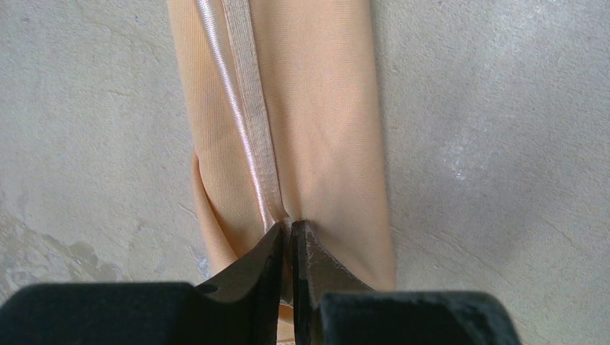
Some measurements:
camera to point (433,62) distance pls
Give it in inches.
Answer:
Depth: 4.6 inches.
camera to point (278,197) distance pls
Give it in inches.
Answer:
Depth: 5.6 inches.
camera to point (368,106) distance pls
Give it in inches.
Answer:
Depth: 4.9 inches.
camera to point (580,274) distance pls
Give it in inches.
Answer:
Depth: 5.6 inches.
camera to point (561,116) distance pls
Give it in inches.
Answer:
Depth: 4.6 inches.
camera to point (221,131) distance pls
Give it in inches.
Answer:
Depth: 5.4 inches.
